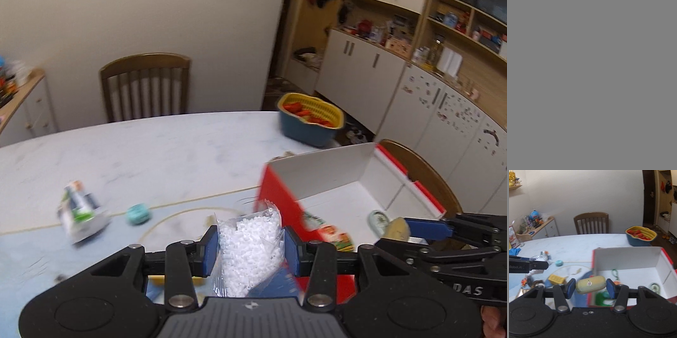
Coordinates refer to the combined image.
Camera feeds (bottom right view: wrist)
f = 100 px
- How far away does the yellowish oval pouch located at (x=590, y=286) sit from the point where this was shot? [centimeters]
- 13.3 centimetres
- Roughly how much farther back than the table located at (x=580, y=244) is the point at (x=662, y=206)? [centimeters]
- 149.8 centimetres
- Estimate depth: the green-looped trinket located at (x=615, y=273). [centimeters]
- 37.9 centimetres
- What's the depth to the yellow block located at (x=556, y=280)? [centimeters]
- 34.6 centimetres
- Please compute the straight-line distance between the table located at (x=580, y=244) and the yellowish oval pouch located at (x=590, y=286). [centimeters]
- 47.5 centimetres
